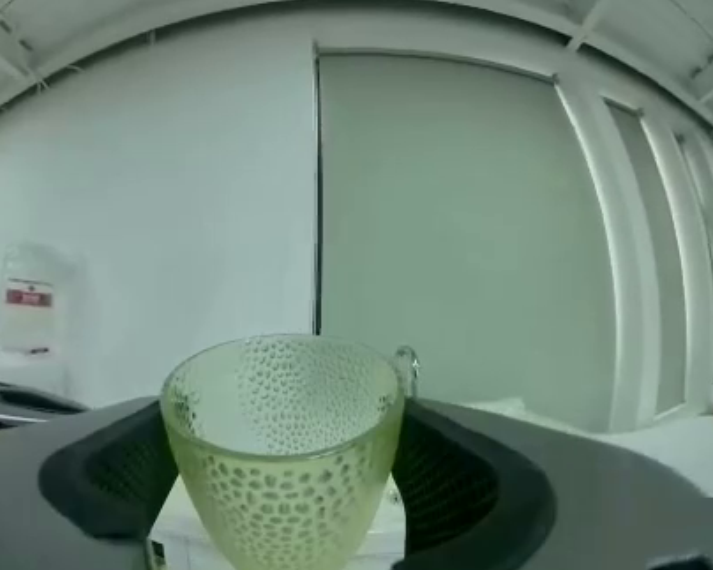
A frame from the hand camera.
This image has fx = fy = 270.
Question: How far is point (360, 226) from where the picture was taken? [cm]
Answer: around 104.7 centimetres

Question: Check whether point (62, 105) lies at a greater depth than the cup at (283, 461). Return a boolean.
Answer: true

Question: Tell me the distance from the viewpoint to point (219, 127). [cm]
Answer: around 88.5 centimetres

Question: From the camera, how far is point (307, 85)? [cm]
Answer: around 95.4 centimetres

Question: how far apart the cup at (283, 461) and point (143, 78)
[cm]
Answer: around 174.7 centimetres

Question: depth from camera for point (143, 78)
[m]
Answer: around 0.871 metres

